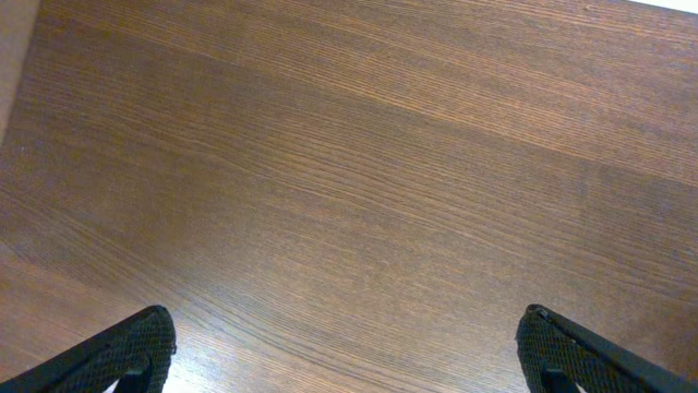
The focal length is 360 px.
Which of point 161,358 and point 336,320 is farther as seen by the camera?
point 336,320

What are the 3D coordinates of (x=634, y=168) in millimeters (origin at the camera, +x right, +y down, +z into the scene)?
(263, -27, 325)

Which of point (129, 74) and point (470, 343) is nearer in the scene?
point (470, 343)

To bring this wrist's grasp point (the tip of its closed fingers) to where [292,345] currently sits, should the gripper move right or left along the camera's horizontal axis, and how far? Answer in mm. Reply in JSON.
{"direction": "left", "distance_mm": 58}

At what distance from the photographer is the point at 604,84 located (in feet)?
1.084

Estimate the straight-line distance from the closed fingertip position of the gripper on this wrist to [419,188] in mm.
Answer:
267

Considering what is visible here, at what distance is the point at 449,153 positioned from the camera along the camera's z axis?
13.66 inches

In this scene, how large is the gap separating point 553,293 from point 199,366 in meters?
0.365

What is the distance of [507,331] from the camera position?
334 millimetres

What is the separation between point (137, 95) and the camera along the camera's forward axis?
39.4 centimetres

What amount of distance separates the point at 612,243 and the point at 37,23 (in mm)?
667

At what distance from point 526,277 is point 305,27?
13.15 inches

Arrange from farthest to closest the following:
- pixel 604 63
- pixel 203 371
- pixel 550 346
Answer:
pixel 203 371
pixel 604 63
pixel 550 346

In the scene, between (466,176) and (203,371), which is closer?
(466,176)

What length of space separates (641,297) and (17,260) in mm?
658

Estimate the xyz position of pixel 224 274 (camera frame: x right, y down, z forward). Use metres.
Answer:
(-0.133, 0.081, 0.372)

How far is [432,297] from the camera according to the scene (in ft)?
1.128

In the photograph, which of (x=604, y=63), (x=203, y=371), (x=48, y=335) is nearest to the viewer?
(x=604, y=63)

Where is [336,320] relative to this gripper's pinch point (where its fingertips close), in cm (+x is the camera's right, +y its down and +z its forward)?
(-1.3, 8.9, 26.0)

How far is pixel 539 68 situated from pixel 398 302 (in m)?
0.265

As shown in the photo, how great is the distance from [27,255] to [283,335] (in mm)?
316

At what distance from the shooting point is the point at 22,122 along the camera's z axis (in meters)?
0.412

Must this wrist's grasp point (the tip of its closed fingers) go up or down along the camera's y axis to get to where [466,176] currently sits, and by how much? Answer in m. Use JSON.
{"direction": "up", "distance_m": 0.054}

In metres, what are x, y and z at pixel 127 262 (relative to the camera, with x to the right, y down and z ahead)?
(-0.247, 0.072, 0.388)

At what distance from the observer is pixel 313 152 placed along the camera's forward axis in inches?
14.36

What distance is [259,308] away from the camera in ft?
1.201

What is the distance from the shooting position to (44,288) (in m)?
0.400
